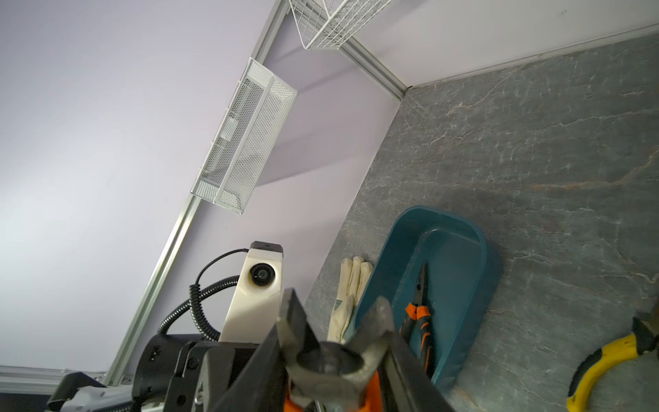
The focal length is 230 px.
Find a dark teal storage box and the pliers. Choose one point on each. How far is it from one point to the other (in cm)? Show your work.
Dark teal storage box: pixel (433, 236), depth ~ 39.9 cm
Pliers: pixel (417, 312), depth ~ 35.9 cm
Difference in the image plane ~ 11.3 cm
Depth difference = 39.9 - 35.9 = 4.0 cm
Distance = sqrt(difference in the image plane**2 + depth difference**2) = sqrt(11.3**2 + 4.0**2) = 12.0 cm
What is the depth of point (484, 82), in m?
0.44
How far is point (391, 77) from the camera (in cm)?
64.0
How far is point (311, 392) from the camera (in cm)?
7.1
